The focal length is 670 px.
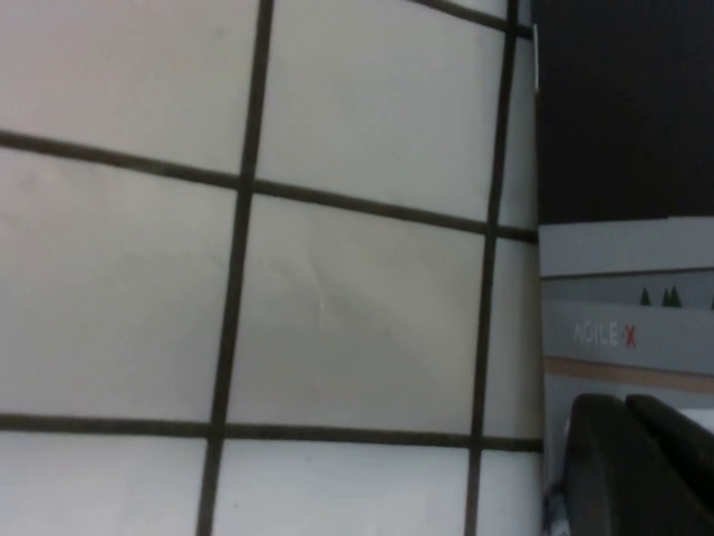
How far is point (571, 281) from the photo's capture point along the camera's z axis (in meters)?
0.137

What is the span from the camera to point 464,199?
0.469 feet

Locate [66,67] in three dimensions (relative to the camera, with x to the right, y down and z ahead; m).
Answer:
(-0.049, -0.036, 0.116)

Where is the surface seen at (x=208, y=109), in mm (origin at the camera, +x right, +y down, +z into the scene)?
(-27, -31, 125)

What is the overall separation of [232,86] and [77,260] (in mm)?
43

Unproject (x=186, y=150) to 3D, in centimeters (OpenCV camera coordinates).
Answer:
(-3.0, -2.3, 12.3)

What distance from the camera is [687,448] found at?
9.1 cm

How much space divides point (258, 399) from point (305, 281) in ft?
0.077

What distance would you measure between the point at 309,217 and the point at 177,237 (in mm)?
25

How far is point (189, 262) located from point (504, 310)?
0.067 m

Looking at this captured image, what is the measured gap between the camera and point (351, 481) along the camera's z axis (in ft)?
0.427

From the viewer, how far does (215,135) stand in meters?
0.125

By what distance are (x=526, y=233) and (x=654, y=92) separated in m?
0.040

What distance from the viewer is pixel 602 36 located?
0.480ft

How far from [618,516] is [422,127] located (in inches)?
3.48

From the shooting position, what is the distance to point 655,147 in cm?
14.1

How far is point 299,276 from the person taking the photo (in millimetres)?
129

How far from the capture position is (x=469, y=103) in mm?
145
